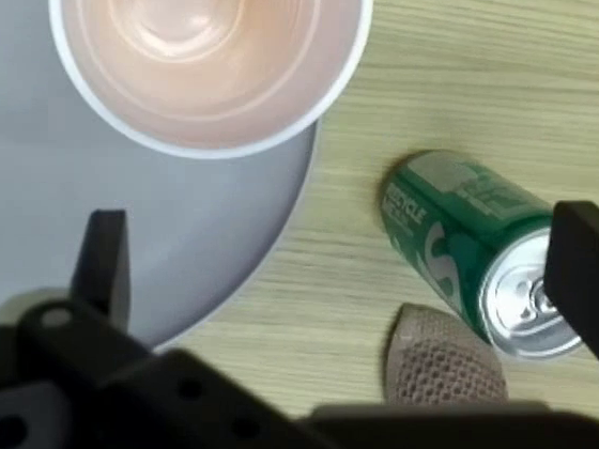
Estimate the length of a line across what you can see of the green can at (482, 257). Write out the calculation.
True size ≈ 5.4 cm
Edges: (440, 298), (543, 200)
Size in the image = sqrt((543 - 440)^2 + (298 - 200)^2) = 142 px
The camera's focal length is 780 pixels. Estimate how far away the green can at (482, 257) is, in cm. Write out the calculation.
Distance = focal length * true size / size in the image = 780 * 5.4 / 142 = 29.7 cm
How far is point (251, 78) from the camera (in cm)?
28.4
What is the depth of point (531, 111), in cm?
37.5
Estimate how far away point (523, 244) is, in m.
0.276
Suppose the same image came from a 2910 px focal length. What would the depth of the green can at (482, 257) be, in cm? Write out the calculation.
Distance = focal length * true size / size in the image = 2910 * 5.4 / 142 = 110.7 cm
